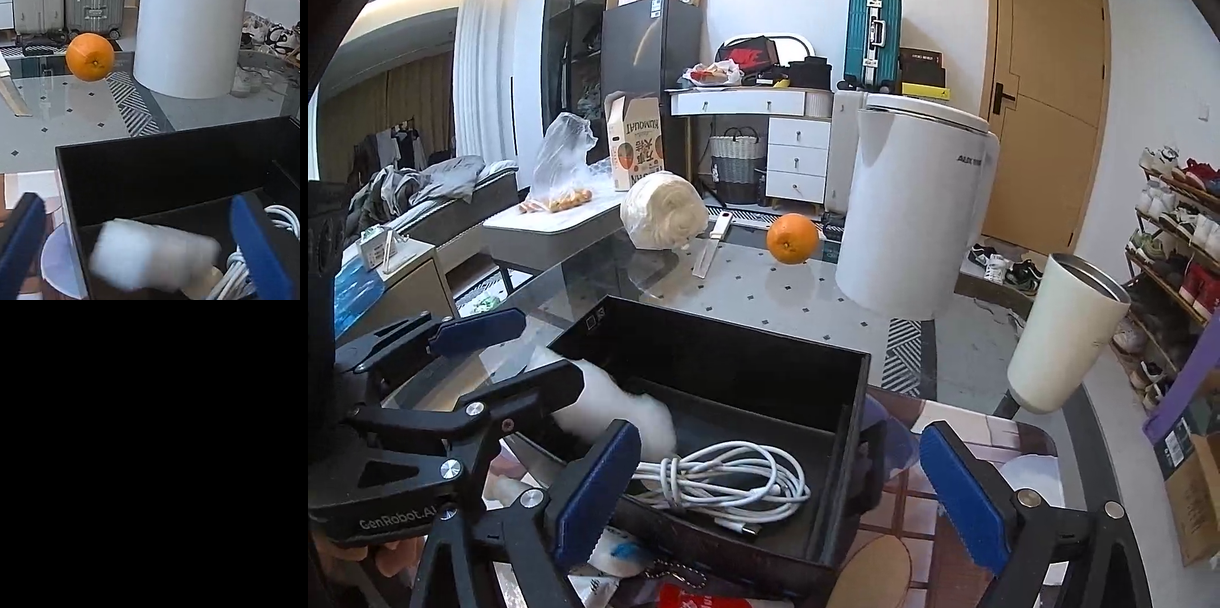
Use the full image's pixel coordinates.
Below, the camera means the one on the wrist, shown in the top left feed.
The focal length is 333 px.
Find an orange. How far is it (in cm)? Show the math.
Location: (89, 57)
Edge pixels: (65, 57), (114, 57)
Apparent size = 114 - 65 = 49 px
Physical size ≈ 6.3 cm
Depth = focal length · physical size / apparent size = 333 · 6.3 / 49 = 42.8 cm
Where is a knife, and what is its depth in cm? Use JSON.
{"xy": [10, 88], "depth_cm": 40.5}
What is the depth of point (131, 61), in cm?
51.4
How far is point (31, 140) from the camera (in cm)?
31.5
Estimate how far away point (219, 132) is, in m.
0.216
